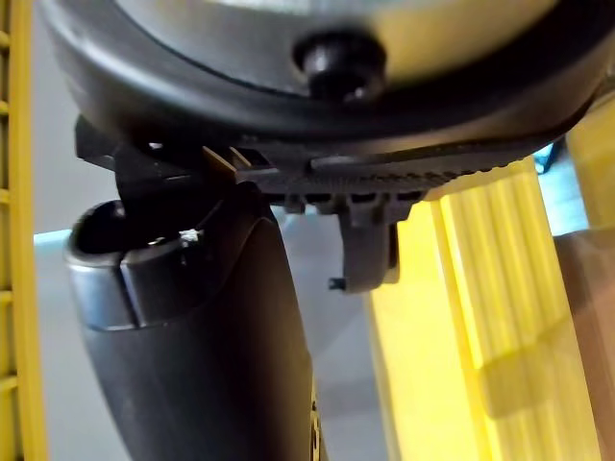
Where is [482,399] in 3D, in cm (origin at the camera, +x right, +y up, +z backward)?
(6.2, -6.0, -10.7)

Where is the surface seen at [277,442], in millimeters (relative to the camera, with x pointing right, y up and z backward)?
(-8, -47, -66)

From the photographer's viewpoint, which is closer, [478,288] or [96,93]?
[96,93]

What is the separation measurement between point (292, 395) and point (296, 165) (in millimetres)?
56

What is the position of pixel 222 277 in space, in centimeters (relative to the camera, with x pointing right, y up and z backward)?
(-1.7, -0.8, -5.4)

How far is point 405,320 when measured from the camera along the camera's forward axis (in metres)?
0.179

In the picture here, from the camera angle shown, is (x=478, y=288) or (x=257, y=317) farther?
(x=478, y=288)

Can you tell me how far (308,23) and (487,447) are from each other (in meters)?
0.144

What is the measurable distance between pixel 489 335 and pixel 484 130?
3.10 inches

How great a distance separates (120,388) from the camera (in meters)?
0.053

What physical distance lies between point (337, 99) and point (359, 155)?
13 millimetres

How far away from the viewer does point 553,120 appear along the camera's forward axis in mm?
62

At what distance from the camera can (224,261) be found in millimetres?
55

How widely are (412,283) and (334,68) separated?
122 millimetres

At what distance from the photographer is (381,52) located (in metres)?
0.049

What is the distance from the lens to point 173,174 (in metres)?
0.064

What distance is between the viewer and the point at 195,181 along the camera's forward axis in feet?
0.214

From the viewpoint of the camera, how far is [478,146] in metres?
0.062

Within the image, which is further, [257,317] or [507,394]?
[507,394]

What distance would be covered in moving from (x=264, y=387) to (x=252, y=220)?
3.7 cm

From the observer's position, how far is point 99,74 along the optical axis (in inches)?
2.06
